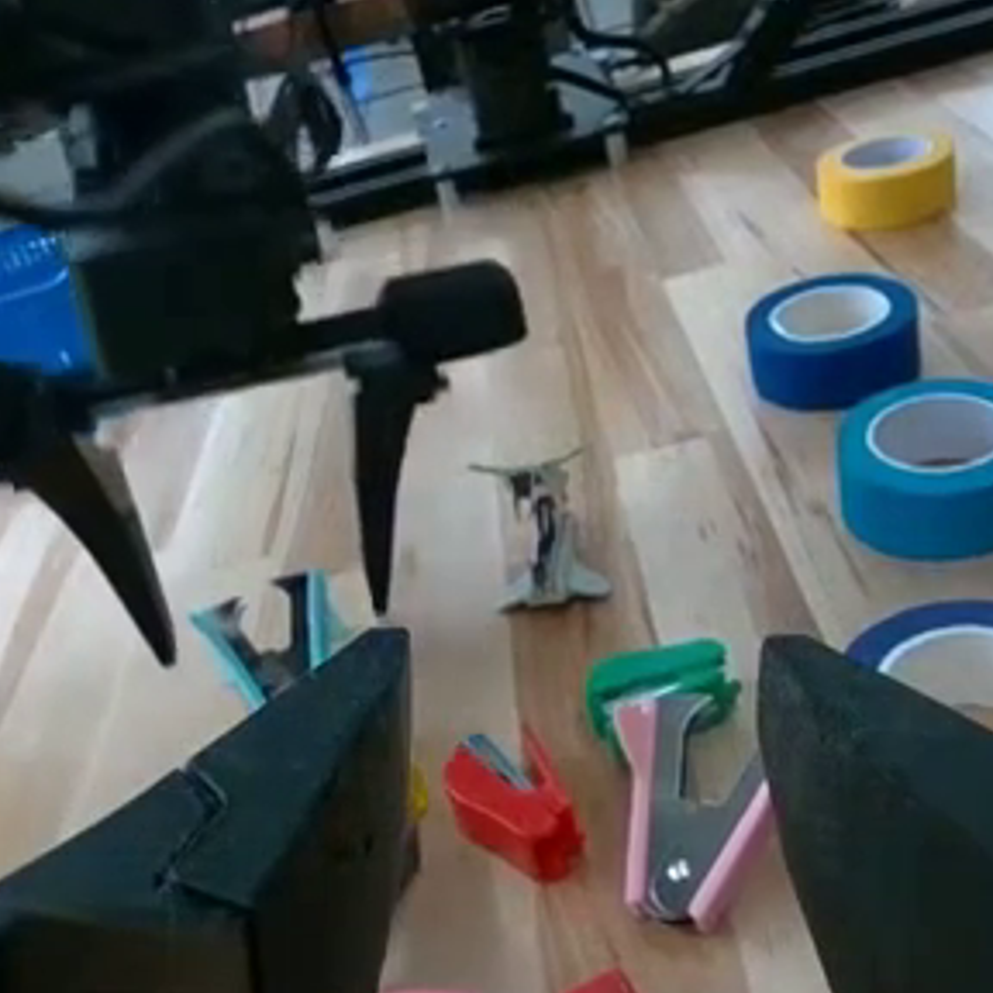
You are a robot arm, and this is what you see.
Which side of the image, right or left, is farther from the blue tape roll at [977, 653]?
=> left
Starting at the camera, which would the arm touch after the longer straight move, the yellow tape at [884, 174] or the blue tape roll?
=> the yellow tape
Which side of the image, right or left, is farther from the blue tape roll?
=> left
